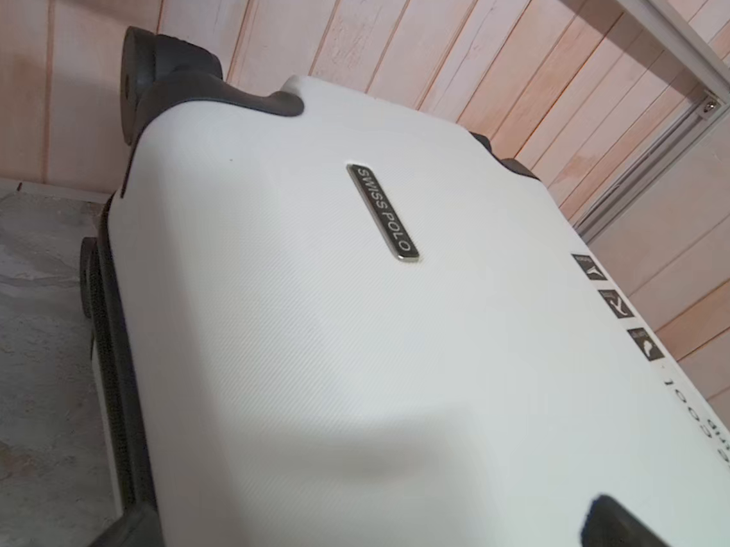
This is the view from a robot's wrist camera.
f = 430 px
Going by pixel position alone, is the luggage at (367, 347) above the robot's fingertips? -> Yes.
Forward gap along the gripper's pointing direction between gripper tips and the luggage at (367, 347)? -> 67 millimetres along the approach axis.
